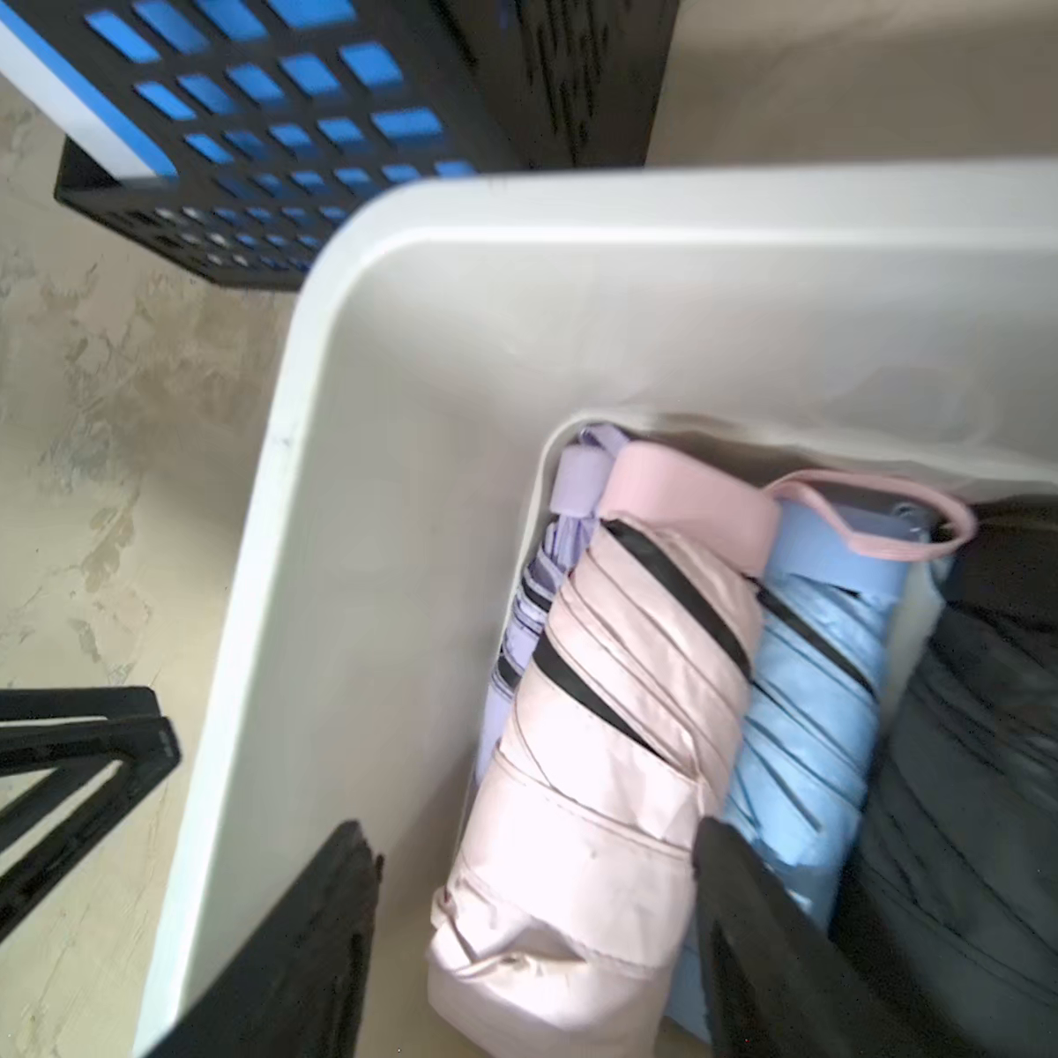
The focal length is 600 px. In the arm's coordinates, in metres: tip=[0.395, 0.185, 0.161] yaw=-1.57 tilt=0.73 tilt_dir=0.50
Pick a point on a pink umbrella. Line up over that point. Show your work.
Pink umbrella: at (614, 733)
Going straight down, the gripper lands at: (632, 778)
Offset right in the image ~ -0.004 m
Offset up in the image ~ 0.010 m
Image right, in the arm's axes = (cos(yaw), sin(yaw)) = (cos(-1.57), sin(-1.57)) = (0.001, -1.000)
Image up, in the arm's axes = (-sin(yaw), cos(yaw)) = (1.000, 0.001)
Move = offset right * image right + offset up * image up = -0.004 * (0.001, -1.000) + 0.010 * (1.000, 0.001) = (0.010, 0.004) m
Target = tip + move = (0.395, 0.185) + (0.010, 0.004) = (0.405, 0.189) m
Length of the move = sqrt(0.010**2 + 0.004**2) = 0.011 m
Lined up before moving (within 0.02 m)? 0.011 < 0.02, so yes
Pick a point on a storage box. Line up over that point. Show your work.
Storage box: at (339, 458)
Going straight down, the gripper lands at: (632, 778)
Offset right in the image ~ -0.052 m
Offset up in the image ~ 0.069 m
Image right, in the arm's axes = (cos(yaw), sin(yaw)) = (cos(-1.57), sin(-1.57)) = (0.001, -1.000)
Image up, in the arm's axes = (-sin(yaw), cos(yaw)) = (1.000, 0.001)
Move = offset right * image right + offset up * image up = -0.052 * (0.001, -1.000) + 0.069 * (1.000, 0.001) = (0.069, 0.052) m
Target = tip + move = (0.395, 0.185) + (0.069, 0.052) = (0.464, 0.237) m
Length of the move = sqrt(0.069**2 + 0.052**2) = 0.086 m
Lined up before moving (within 0.02 m)? 0.086 >= 0.02, so no
